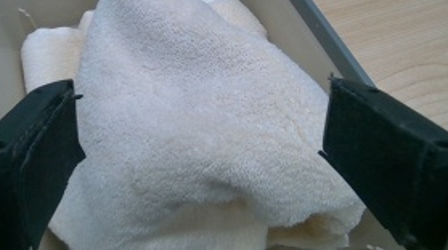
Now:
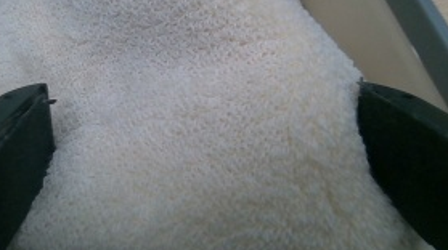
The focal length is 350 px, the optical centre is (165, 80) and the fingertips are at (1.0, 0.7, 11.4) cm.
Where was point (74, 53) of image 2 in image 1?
[147, 75]
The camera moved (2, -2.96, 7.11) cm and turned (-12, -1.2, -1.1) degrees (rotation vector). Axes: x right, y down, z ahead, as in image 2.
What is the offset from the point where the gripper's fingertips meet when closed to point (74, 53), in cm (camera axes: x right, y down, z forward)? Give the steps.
In image 1: (147, 75)
Lens distortion: small
With the camera's turn undone = (147, 75) rotated by (12, 1.2, 1.1) degrees = (155, 0)
Parallax in x = 155 - 74 = 81 px
Pixels from centre = 155 - 165 = -10 px
Depth = (focal length · move right - pixels from centre · move ahead) / parallax = (350 · 2 - (-10) · 7.11) / 81 = (700 - (-71.1)) / 81 = 771.1 / 81 = 9.5 cm
Right of the camera = (x - centre x) · depth / focal length = (74 - 165) · 9.5 / 350 = -2.5 cm
Down from the camera = (y - centre y) · depth / focal length = (53 - 80) · 9.5 / 350 = -0.7 cm
From the fingertips = (right, down, depth) - fingertips = (-2.5, -0.7, 9.5) - (1.0, 0.7, 11.4) = (-3.5, -1.4, -1.9) cm
Between the fingers? no
